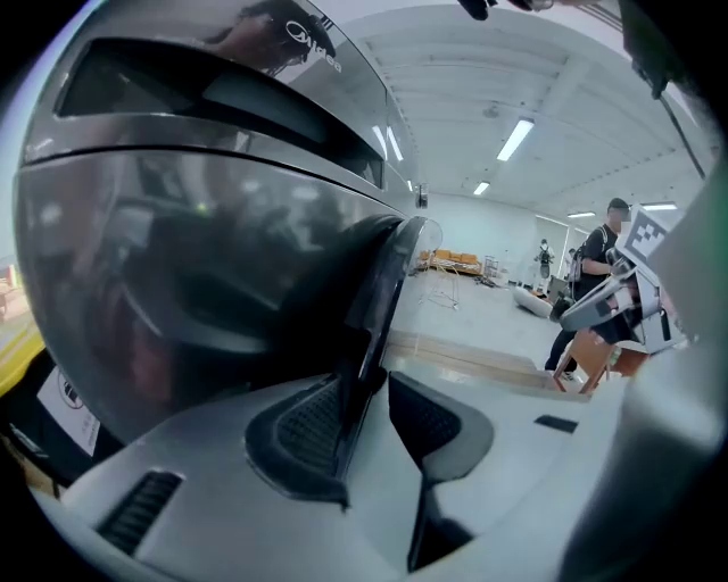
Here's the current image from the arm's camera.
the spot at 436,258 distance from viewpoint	558.0 centimeters
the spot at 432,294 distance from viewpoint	300.1 centimeters
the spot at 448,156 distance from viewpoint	280.8 centimeters
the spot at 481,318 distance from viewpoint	219.6 centimeters
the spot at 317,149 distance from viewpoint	7.5 centimeters
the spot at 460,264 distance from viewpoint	516.0 centimeters
